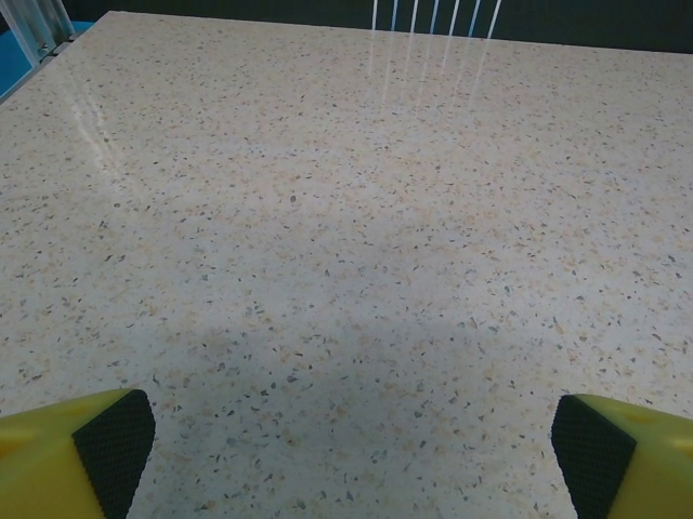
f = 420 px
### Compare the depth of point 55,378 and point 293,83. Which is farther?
point 293,83

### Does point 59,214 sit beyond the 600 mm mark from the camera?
nope

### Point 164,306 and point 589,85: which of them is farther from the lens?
point 589,85

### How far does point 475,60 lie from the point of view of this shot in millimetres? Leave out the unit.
372

